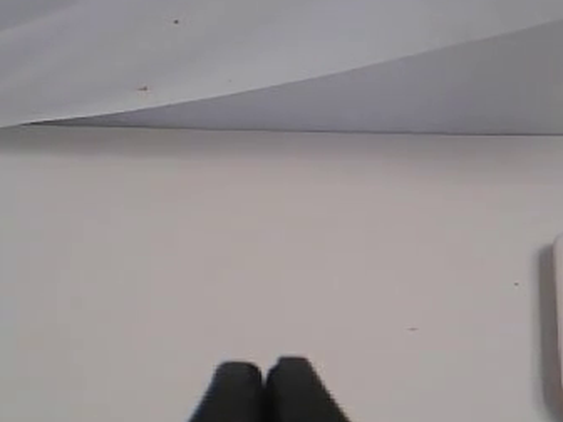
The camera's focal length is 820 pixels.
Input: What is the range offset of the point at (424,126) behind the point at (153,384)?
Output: 27.8 centimeters
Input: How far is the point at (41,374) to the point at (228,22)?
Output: 30.8 centimeters
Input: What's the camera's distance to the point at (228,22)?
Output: 61.0 centimeters
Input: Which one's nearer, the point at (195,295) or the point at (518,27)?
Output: The point at (195,295)
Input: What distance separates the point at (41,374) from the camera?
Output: 41.4 centimeters
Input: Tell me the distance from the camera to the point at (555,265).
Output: 50.7 centimeters
